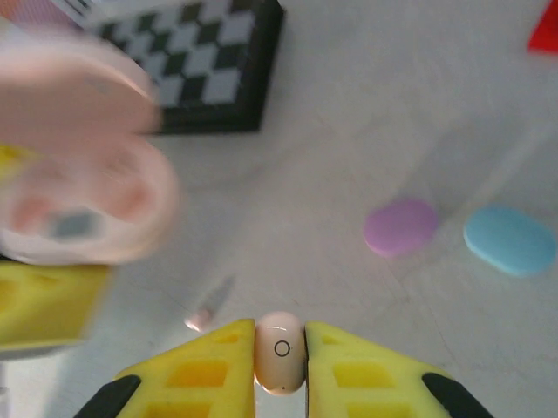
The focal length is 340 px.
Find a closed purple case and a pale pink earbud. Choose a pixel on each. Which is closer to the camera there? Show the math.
Closed purple case: at (401, 227), depth ≈ 28.0 cm
Pale pink earbud: at (280, 353), depth ≈ 8.2 cm
Depths: 8.2 < 28.0
Closer: pale pink earbud
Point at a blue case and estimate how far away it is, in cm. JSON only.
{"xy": [510, 239], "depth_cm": 24.8}
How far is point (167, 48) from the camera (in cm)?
44.7
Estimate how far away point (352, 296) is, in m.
0.30
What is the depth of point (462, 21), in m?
0.34
